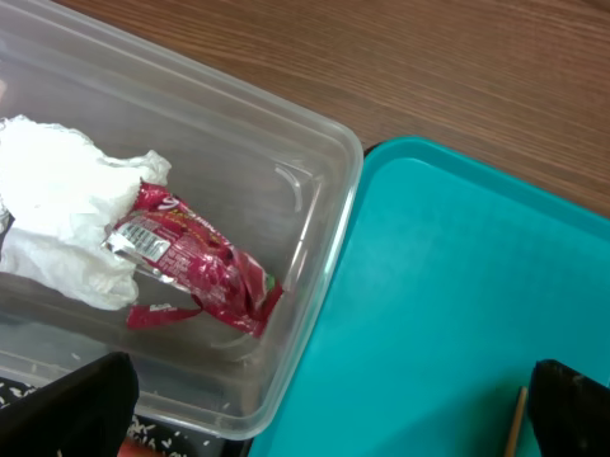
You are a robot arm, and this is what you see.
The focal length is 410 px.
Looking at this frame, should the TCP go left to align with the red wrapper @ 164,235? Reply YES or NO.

YES.

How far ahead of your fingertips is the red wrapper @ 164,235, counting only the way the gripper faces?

I'd say 0.152 m.

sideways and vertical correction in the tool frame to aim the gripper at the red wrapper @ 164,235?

It's 0.103 m left and 0.041 m down in the gripper's frame.

